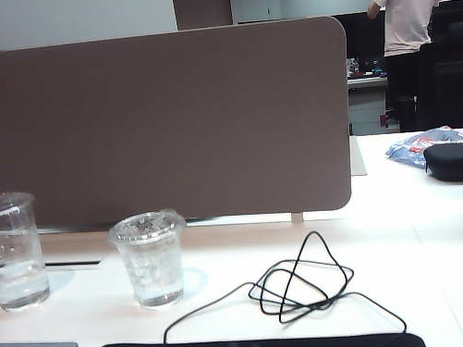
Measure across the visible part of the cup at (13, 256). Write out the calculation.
True size ≈ 15.8 cm
Edge pixels: (2, 194), (22, 308)
Apparent size = sqrt((22 - 2)^2 + (308 - 194)^2) = 116 px
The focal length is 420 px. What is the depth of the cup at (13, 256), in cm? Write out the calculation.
Distance from the camera = focal length * true size / apparent size = 420 * 15.8 / 116 = 57.2 cm
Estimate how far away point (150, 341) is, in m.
0.487
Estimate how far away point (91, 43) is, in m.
0.684
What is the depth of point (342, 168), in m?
0.723
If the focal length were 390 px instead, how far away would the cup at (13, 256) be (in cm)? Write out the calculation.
Distance from the camera = focal length * true size / apparent size = 390 * 15.8 / 116 = 53.1 cm
